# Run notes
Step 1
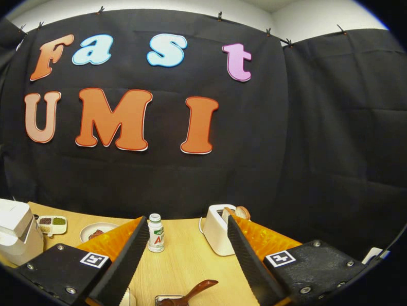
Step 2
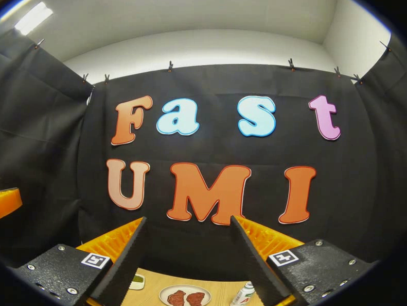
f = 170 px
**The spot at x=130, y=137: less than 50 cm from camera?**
No.

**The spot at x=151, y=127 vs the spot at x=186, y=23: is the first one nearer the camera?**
Yes.

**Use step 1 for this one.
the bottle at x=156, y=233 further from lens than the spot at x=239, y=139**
No.

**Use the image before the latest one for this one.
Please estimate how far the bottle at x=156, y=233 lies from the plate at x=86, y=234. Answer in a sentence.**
Measured point to point, the bottle at x=156, y=233 and the plate at x=86, y=234 are 32.2 cm apart.

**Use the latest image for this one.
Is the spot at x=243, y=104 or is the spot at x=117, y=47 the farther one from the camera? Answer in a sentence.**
Ranking the spot at x=243, y=104 and the spot at x=117, y=47 by depth, the farther comes out as the spot at x=117, y=47.

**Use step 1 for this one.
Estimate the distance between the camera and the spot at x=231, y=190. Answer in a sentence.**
The spot at x=231, y=190 sits 88.8 cm from the camera.

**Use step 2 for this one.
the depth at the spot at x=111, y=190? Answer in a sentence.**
The spot at x=111, y=190 is at a depth of 78.7 cm.

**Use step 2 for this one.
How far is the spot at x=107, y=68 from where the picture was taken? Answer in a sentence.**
The spot at x=107, y=68 is at a depth of 149.5 cm.

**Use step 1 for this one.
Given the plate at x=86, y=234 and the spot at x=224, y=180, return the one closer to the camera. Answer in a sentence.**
Comparing the plate at x=86, y=234 and the spot at x=224, y=180, the smaller distance from the camera belongs to the plate at x=86, y=234.

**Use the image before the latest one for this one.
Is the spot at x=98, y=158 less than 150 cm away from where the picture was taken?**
Yes.

